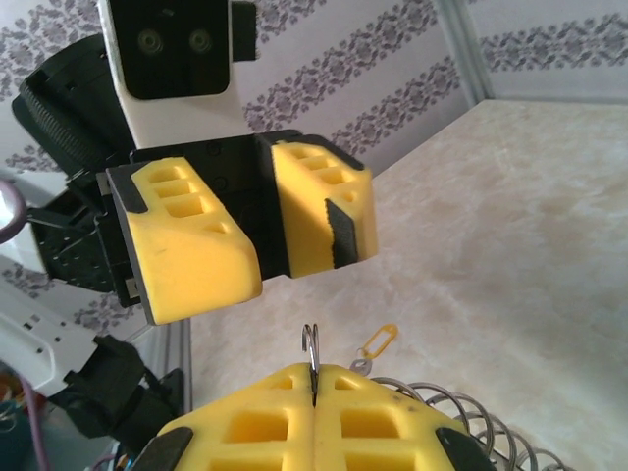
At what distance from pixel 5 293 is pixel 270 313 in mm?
315

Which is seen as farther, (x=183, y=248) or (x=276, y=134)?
(x=276, y=134)

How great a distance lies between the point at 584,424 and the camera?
0.872 ft

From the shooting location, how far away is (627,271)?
33.4 cm

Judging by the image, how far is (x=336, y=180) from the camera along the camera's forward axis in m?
0.136

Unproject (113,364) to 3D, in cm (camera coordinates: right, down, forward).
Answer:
(-22.6, 14.0, 43.0)

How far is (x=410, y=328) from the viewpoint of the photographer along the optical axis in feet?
1.354

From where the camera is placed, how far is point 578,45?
1.850ft

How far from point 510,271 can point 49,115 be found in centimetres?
41.0

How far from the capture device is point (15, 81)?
22.49 inches

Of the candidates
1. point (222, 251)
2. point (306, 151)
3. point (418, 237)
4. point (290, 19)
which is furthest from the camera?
point (290, 19)

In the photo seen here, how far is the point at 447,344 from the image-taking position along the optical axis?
1.222 ft

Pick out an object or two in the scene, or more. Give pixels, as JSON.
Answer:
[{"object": "thin keyring", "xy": [311, 345]}]

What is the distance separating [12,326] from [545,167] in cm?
63.5

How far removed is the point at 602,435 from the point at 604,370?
50 millimetres

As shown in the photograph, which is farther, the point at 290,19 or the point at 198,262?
the point at 290,19

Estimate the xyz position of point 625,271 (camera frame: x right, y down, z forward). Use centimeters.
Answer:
(27.4, 2.8, 33.6)

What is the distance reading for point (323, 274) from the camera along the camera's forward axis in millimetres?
582
